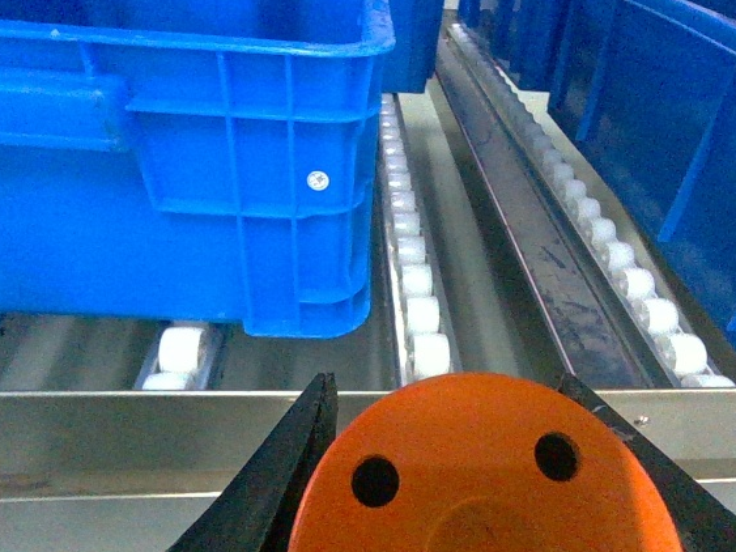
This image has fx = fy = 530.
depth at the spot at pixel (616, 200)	53 cm
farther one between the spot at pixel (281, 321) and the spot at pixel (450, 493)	the spot at pixel (281, 321)
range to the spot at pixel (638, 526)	7 cm
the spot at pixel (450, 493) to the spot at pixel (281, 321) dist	24 cm
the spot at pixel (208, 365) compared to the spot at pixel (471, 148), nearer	the spot at pixel (208, 365)
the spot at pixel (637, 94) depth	45 cm
